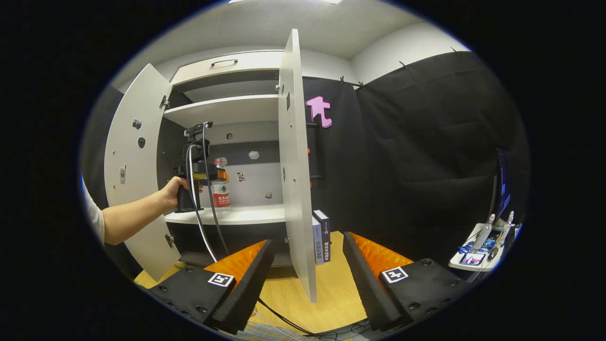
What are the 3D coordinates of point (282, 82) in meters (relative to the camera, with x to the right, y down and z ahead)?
(-0.063, -0.307, 0.368)

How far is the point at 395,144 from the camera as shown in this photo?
89.8cm

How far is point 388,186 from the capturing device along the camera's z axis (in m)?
0.972

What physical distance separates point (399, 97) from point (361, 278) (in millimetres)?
1184

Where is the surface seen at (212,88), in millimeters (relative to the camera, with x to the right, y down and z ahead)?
(-443, -473, 520)

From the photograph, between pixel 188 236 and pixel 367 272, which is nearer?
pixel 367 272

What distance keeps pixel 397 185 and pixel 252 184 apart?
3.078 feet

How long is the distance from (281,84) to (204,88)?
448 mm

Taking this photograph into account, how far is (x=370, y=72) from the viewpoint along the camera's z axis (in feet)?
4.628

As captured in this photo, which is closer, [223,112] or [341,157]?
[223,112]

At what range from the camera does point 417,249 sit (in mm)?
703

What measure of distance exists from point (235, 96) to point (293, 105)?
662 mm

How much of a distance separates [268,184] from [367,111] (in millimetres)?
998

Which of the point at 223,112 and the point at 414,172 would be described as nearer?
the point at 223,112

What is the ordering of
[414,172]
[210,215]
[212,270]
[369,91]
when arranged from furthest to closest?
[369,91], [414,172], [210,215], [212,270]

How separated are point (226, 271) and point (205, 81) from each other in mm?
759

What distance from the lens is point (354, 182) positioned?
3.544 feet

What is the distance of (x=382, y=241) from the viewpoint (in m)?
0.989

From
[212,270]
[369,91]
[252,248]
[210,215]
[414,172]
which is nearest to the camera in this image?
[212,270]

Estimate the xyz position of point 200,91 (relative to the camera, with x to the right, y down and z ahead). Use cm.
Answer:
(-51.0, -46.8, 51.0)

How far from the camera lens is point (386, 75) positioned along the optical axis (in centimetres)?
82.3

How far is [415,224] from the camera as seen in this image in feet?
2.509

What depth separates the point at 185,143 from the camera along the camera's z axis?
609 mm
